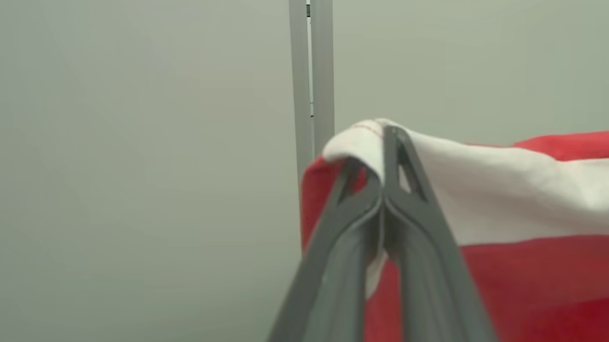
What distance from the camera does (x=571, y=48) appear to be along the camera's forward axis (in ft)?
2.98

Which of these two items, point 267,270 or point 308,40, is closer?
point 308,40

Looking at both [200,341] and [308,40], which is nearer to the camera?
[308,40]

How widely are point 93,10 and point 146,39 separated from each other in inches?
2.90

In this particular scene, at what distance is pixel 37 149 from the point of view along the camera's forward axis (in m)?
0.61

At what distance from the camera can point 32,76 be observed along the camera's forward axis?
57.3 centimetres

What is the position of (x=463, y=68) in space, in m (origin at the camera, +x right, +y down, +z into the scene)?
(0.337, -0.217, 0.829)

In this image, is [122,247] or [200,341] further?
[200,341]

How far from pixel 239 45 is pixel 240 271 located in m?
0.41

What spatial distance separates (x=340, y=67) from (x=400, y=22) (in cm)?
14.9

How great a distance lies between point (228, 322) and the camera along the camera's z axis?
2.725 ft

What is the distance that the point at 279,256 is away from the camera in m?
0.82

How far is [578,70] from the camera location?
3.086 feet

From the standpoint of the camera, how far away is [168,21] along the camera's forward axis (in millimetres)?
605

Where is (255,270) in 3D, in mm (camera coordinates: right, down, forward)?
(-87, 181, 812)

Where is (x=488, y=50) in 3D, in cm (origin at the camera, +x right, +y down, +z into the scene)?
(39.7, -25.9, 83.4)

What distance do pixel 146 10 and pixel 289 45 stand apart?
21.6 cm

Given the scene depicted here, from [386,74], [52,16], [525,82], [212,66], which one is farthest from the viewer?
[525,82]

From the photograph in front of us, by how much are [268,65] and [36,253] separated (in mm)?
434

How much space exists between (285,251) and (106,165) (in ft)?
1.14

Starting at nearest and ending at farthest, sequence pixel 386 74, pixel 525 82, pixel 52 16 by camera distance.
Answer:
pixel 52 16 → pixel 386 74 → pixel 525 82

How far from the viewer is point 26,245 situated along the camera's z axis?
649 millimetres

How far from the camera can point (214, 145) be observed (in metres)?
0.70
